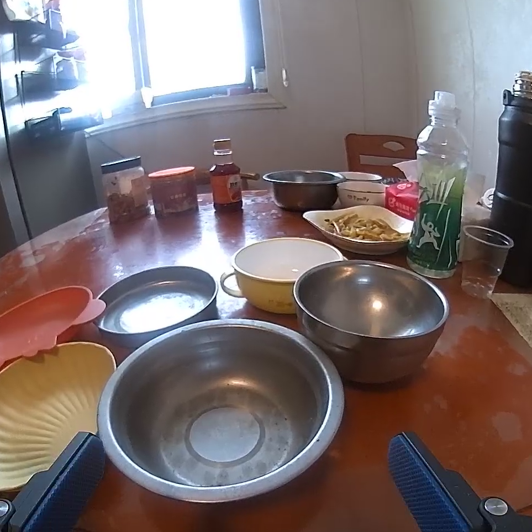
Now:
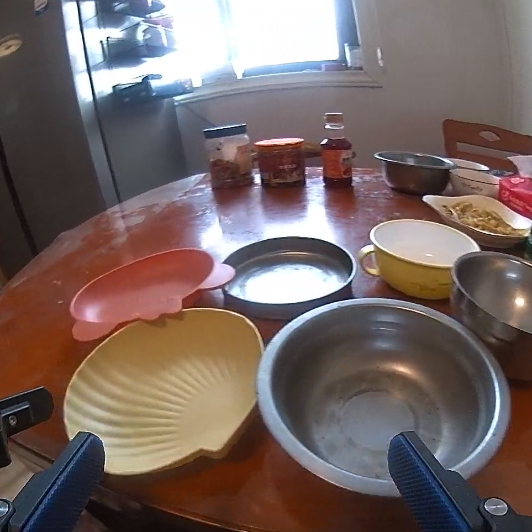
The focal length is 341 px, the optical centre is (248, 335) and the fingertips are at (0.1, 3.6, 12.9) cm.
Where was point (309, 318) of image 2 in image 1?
[151, 345]
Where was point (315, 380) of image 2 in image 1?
[161, 403]
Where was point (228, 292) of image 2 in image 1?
[102, 325]
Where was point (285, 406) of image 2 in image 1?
[127, 429]
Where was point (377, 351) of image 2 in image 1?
[221, 369]
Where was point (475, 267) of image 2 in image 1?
[325, 277]
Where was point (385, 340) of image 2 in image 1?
[229, 358]
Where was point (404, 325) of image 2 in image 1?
[245, 343]
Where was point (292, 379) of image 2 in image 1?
[137, 404]
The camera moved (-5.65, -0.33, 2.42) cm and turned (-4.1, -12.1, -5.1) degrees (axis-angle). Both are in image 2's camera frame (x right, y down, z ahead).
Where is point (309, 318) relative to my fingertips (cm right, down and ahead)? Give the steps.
Same point in image 1: (151, 345)
Lens distortion: small
Corrected for the turn = (151, 345) rotated by (4.1, 12.1, 5.1) degrees = (226, 315)
Parallax in x = 226 - 309 = -83 px
Pixels from centre = 226 - 248 = -22 px
Depth = (focal length * move right - pixels from centre * move ahead) / parallax = (341 * (-5.65) - (-22) * 2.42) / (-83) = (-1926.65 - (-53.24)) / (-83) = -1873.41 / (-83) = 22.6 cm
Right of the camera = (x - centre x) * depth / focal length = (309 - 248) * 22.6 / 341 = 4.0 cm
Down from the camera = (y - centre y) * depth / focal length = (318 - 335) * 22.6 / 341 = -1.1 cm
Offset = (right, down, depth) - fingertips = (4.0, -1.1, 22.6) - (0.1, 3.6, 12.9) = (3.9, -4.7, 9.7) cm
Between the fingers? no
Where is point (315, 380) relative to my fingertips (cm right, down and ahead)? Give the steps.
Same point in image 1: (161, 403)
Lens distortion: small
Corrected for the turn = (161, 403) rotated by (4.1, 12.1, 5.1) degrees = (231, 372)
Parallax in x = 231 - 315 = -84 px
Pixels from centre = 231 - 248 = -17 px
Depth = (focal length * move right - pixels from centre * move ahead) / parallax = (341 * (-5.65) - (-17) * 2.42) / (-84) = (-1926.65 - (-41.14)) / (-84) = -1885.51 / (-84) = 22.4 cm
Right of the camera = (x - centre x) * depth / focal length = (315 - 248) * 22.4 / 341 = 4.4 cm
Down from the camera = (y - centre y) * depth / focal length = (380 - 335) * 22.4 / 341 = 3.0 cm
Offset = (right, down, depth) - fingertips = (4.4, 3.0, 22.4) - (0.1, 3.6, 12.9) = (4.3, -0.6, 9.5) cm
Between the fingers? no
